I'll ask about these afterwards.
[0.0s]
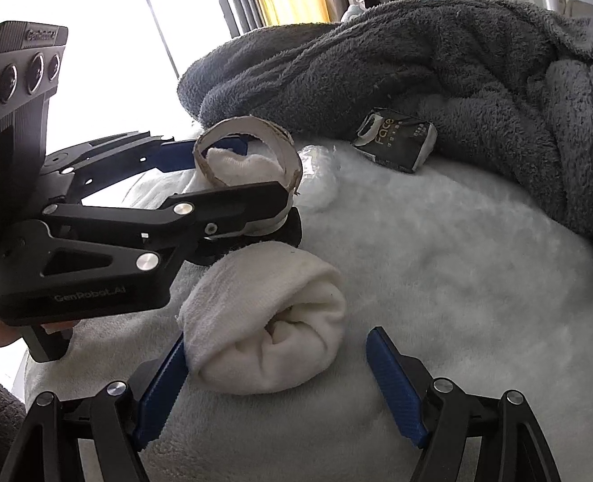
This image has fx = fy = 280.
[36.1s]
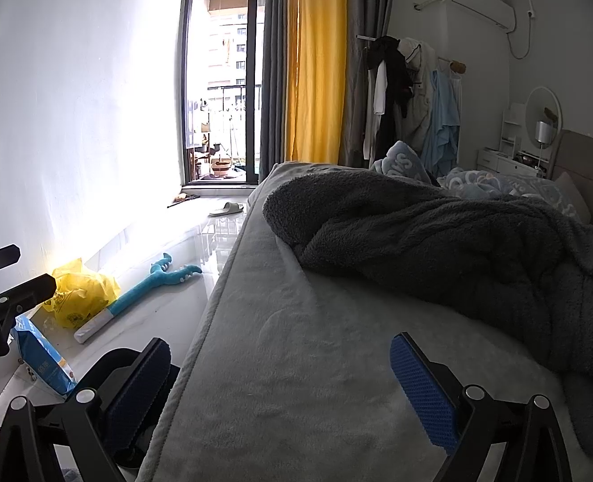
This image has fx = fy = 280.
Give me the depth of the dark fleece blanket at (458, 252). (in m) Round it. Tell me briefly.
Somewhere near 0.35 metres.
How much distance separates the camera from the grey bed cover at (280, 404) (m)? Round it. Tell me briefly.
Maybe 0.21 metres.
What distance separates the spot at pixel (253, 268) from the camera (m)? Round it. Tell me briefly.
The depth is 0.44 metres.
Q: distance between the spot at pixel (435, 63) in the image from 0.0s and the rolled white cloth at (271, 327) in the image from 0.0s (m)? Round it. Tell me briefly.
0.30 metres
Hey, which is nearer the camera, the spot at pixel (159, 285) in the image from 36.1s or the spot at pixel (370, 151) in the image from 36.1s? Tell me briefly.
the spot at pixel (159, 285) in the image from 36.1s
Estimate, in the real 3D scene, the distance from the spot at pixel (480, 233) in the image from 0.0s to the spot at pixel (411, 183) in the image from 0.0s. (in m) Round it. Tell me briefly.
About 0.08 metres.
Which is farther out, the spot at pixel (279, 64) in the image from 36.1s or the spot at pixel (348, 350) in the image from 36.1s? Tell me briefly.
The spot at pixel (279, 64) in the image from 36.1s sits farther back.
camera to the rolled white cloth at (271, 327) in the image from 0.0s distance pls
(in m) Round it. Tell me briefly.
0.10 metres from the camera.
